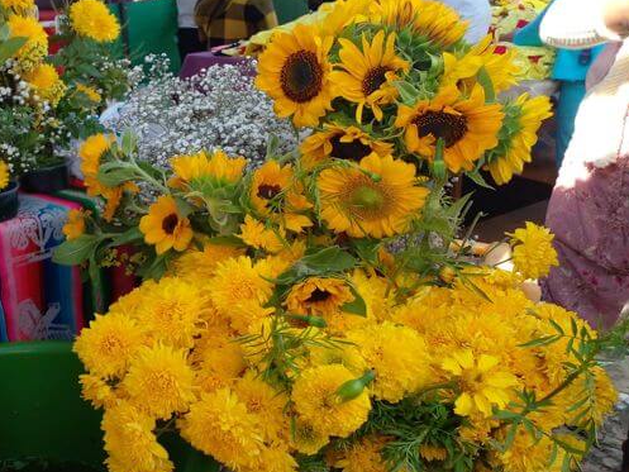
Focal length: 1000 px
Q1. Give your best guess for how wide the yellow marigold flower at (223, 428) is. No need to be exact. Don't use digits.
A1. ten centimetres

Q2. I'm curious how wide the sunflower at (370, 196) is. No need to be exact. Don't use digits.
A2. fourteen centimetres

Q3. Can you estimate how far the sunflower at (370, 196) is from the yellow flower arrangement in pot at (339, 304)? No need to be exact. Don't use digits.
A3. fifteen centimetres

Q4. which of the white baby's breath cluster at (203, 117) and the yellow marigold flower at (223, 428) does the camera see from farther away
A4. the white baby's breath cluster

